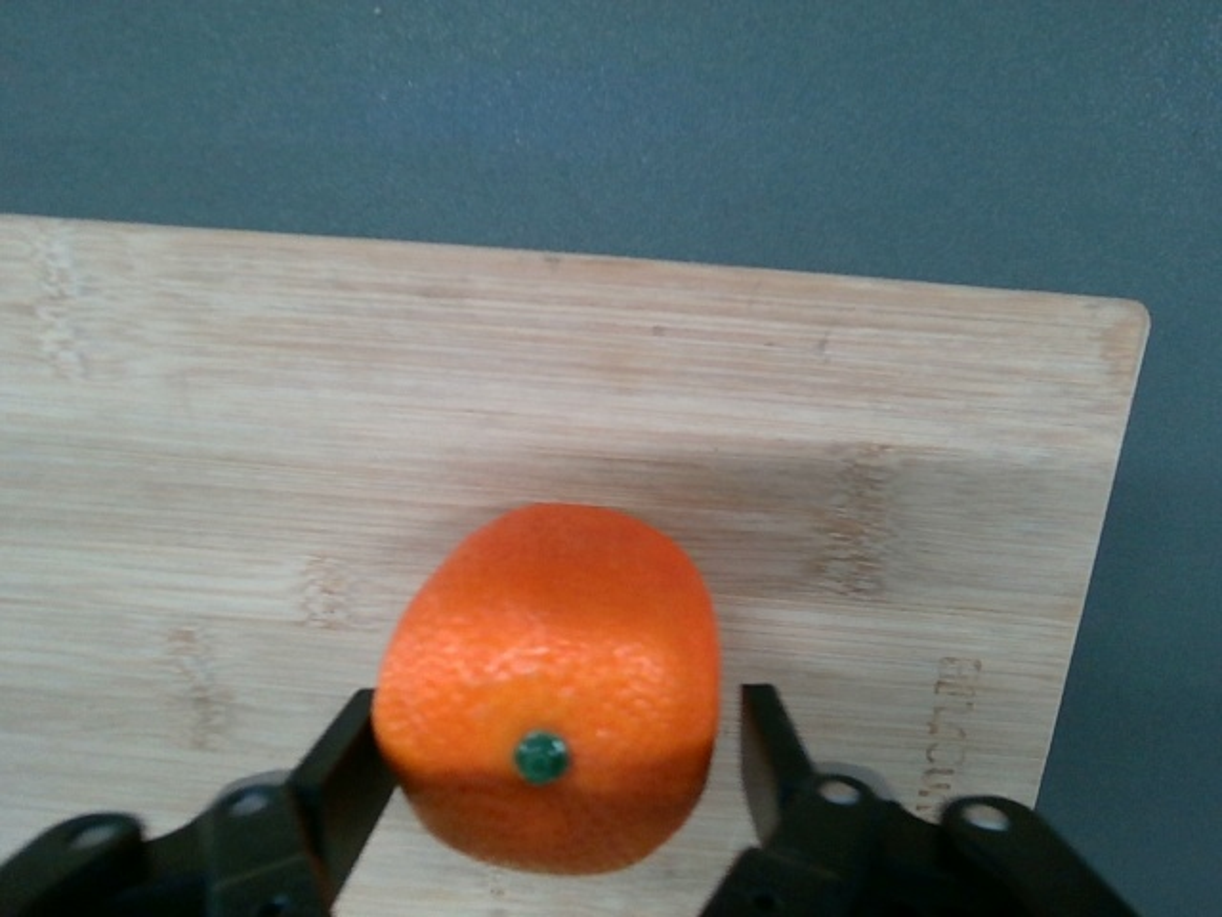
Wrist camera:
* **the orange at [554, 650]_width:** 5.9 centimeters
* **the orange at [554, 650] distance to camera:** 12.0 centimeters
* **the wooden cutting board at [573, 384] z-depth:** 16.4 centimeters
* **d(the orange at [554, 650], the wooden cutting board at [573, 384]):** 6.5 centimeters
